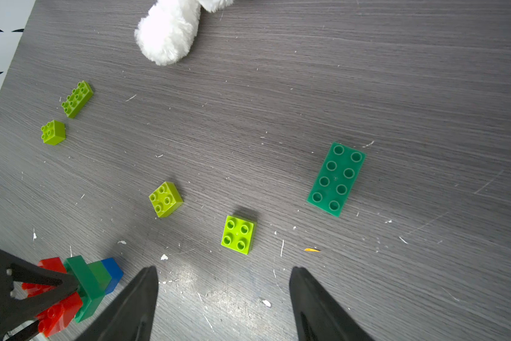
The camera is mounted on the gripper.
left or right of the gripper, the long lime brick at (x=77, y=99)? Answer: left
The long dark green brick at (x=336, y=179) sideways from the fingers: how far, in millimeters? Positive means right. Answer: 105
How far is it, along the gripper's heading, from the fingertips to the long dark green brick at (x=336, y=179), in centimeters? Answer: 10.9
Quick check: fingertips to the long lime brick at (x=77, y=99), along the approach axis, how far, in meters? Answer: 0.328
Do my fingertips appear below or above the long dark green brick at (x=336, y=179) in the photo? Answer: below
